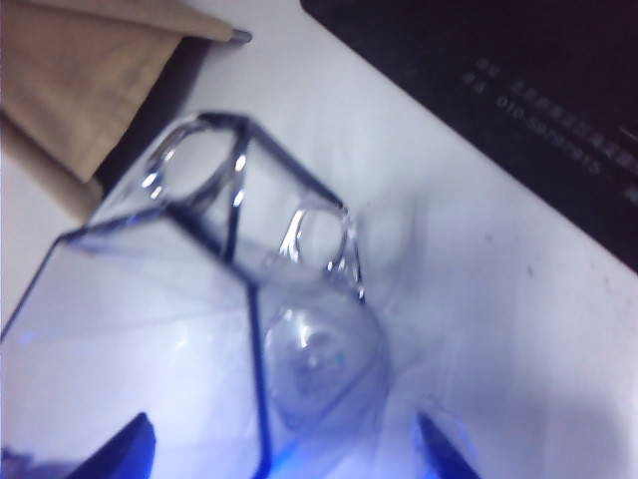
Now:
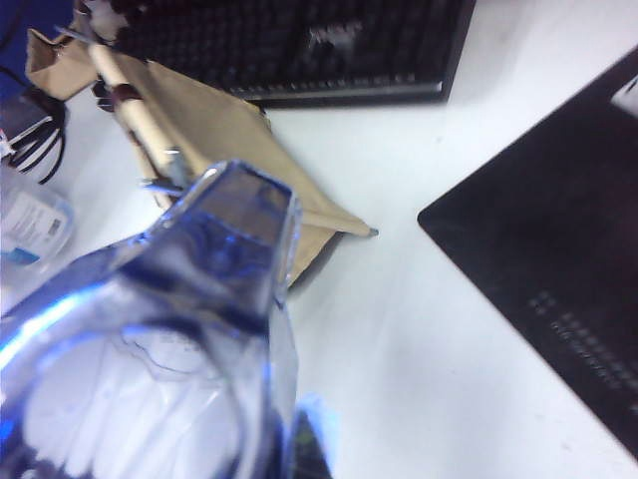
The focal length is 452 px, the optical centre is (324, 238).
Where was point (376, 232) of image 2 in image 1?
[247, 35]
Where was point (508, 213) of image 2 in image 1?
out of view
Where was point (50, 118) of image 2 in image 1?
out of view
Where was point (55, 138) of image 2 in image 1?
out of view
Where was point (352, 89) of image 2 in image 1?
out of view
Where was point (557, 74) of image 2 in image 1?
out of view
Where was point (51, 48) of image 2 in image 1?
out of view
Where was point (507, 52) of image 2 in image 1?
out of view
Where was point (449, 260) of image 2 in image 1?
[347, 51]
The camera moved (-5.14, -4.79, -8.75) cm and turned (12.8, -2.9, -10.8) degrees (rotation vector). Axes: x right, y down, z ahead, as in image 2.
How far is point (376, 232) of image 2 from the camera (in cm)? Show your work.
Same point in image 1: (247, 35)
Lens distortion: small
Corrected for the turn = (247, 35) rotated by (-12.8, 2.9, 10.8) degrees = (302, 140)
Shift in y = 140 - 232 = -92 px
Pixels from centre = 140 - 238 = -98 px
Depth = (focal length * move down - pixels from centre * move ahead) / shift = (452 * (-4.79) - (-98) * (-8.75)) / (-92) = (-2165.08 - 857.5) / (-92) = -3022.58 / (-92) = 32.9 cm
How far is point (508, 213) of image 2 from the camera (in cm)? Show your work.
Same point in image 1: out of view, so can't triangulate
Depth by eye ≈ 30.2 cm
